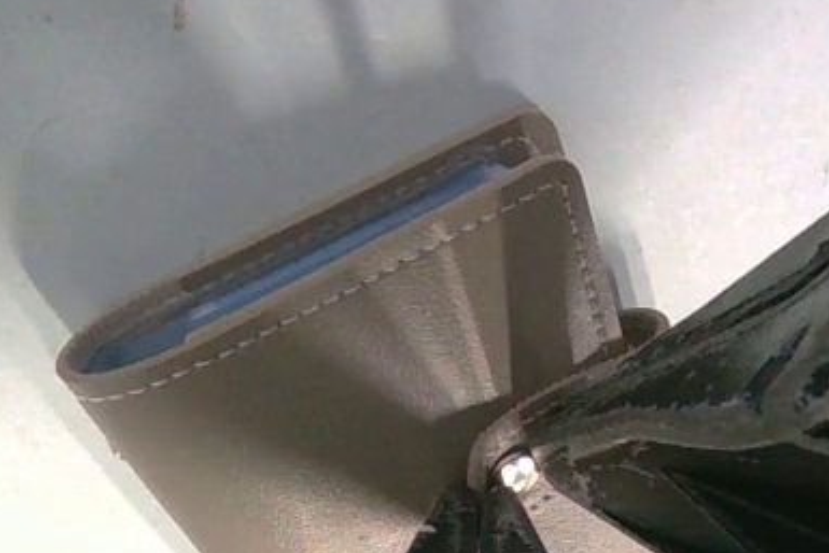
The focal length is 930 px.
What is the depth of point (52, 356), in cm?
13.2
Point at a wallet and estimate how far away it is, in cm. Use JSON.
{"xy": [298, 381], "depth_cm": 12.8}
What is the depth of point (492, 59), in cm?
12.9
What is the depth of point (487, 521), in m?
0.129
